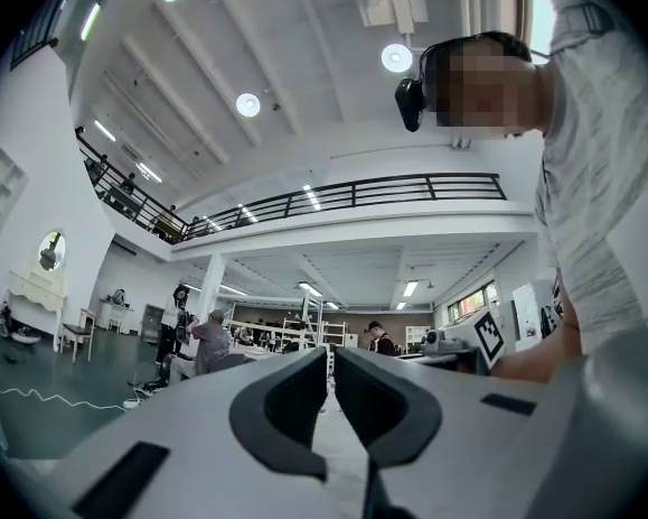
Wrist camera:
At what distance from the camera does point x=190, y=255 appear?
approximately 11.4 ft
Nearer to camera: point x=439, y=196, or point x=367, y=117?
point x=439, y=196
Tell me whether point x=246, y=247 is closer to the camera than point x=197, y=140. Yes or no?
yes
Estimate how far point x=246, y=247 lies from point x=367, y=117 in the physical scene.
approximately 14.0 ft
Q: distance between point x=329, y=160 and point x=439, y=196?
approximately 8.3 ft
